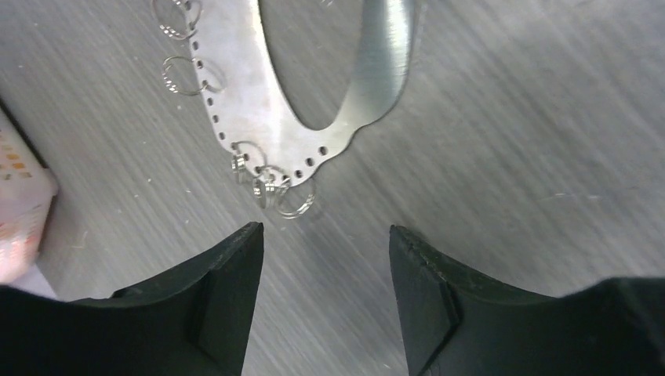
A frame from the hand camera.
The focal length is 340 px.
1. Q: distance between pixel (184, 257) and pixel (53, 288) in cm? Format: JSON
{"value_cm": 31.8}
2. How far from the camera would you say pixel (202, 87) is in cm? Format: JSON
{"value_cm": 18.6}
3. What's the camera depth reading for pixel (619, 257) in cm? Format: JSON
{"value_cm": 11.2}
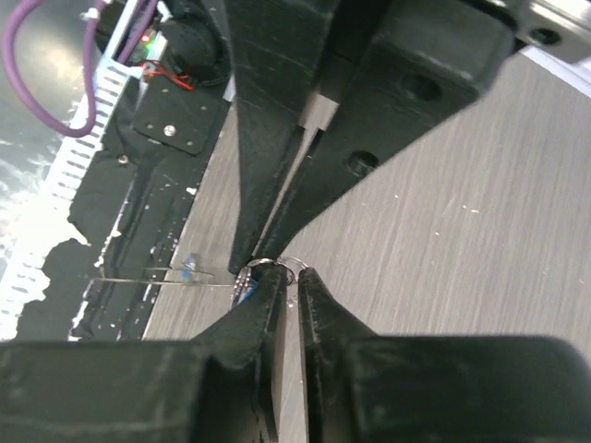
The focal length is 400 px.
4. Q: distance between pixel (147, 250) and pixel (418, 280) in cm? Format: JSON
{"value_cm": 31.2}
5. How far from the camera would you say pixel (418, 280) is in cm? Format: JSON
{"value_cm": 48.3}
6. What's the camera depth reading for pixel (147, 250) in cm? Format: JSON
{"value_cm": 38.8}
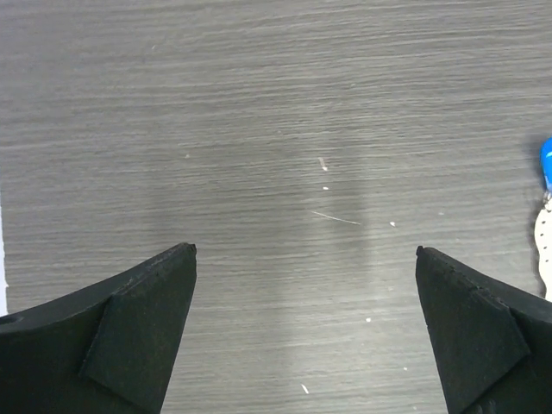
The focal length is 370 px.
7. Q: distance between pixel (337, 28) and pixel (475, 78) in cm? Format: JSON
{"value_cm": 10.9}
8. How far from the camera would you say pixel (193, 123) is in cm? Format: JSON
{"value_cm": 28.7}
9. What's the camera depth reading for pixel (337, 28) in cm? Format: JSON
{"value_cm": 27.6}
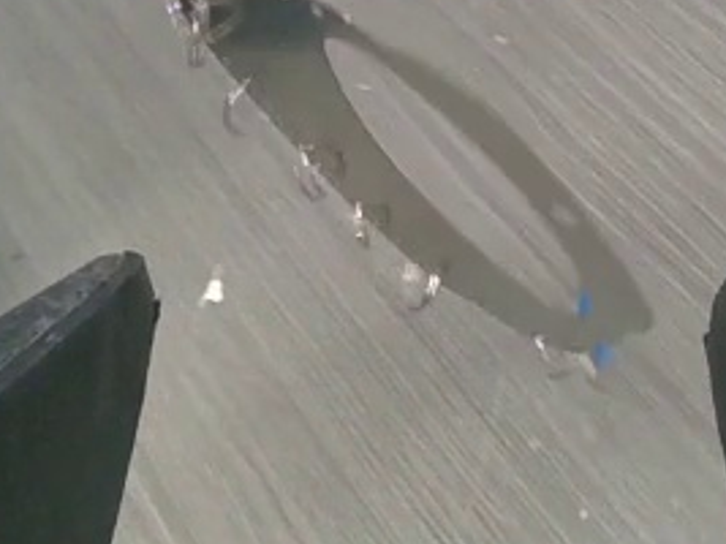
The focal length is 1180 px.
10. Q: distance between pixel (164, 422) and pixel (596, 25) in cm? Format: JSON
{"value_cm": 28.1}
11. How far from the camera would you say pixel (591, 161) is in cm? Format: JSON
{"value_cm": 54.3}
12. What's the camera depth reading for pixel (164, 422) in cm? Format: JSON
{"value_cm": 53.4}
